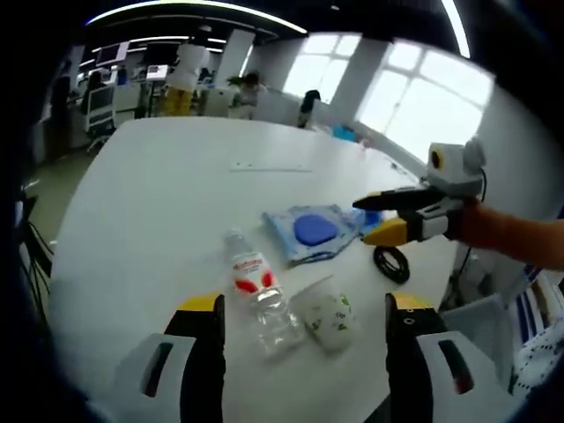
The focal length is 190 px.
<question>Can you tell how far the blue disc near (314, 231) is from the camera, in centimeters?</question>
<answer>Approximately 36.8 centimeters</answer>
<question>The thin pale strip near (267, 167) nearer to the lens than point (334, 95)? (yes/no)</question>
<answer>Yes</answer>
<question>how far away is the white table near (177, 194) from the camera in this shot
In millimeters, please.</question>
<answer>Approximately 320 millimeters</answer>
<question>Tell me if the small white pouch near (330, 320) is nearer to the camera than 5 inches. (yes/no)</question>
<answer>No</answer>
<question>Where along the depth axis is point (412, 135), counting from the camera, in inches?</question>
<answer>Approximately 80.8 inches</answer>
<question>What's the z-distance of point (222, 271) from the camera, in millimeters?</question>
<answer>Approximately 242 millimeters</answer>
